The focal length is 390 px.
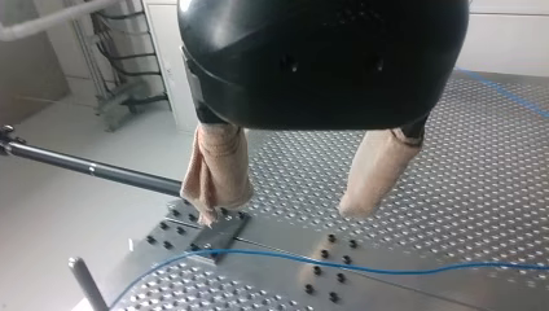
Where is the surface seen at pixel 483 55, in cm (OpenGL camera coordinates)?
(66.6, 36.7, -128.6)

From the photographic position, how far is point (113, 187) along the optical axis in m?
1.972

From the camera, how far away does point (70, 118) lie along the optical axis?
2.463 meters

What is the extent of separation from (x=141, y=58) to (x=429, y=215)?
2102 millimetres

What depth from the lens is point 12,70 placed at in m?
2.389

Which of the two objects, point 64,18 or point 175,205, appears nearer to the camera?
point 175,205

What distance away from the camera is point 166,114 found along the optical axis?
7.923ft

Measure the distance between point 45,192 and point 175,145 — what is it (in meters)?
0.670

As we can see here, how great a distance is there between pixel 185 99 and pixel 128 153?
414 mm

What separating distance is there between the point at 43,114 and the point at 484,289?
276.4 centimetres

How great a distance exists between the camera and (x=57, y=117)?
2.488 meters

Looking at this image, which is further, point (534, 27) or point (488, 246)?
point (534, 27)

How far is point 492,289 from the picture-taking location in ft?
1.496

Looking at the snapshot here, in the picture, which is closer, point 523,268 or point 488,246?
point 523,268

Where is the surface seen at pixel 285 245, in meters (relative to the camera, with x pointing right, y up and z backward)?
(0.009, -0.106, -0.537)

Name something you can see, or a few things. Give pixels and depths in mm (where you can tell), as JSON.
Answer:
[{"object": "cable", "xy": [394, 272]}, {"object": "dark rod", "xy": [89, 169], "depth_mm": 793}]

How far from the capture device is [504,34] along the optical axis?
127.1 centimetres

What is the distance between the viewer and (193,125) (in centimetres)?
213.3
